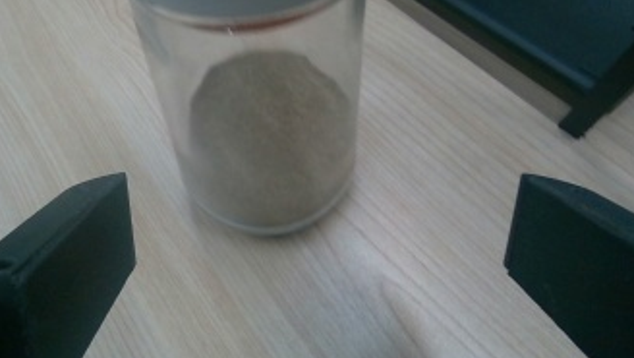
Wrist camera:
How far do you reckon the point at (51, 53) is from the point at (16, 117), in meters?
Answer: About 0.045 meters
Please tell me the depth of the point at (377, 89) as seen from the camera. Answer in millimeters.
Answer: About 207 millimeters
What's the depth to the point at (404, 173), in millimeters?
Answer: About 186 millimeters
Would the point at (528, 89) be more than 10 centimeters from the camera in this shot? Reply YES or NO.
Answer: YES
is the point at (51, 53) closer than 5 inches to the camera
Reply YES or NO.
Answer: NO
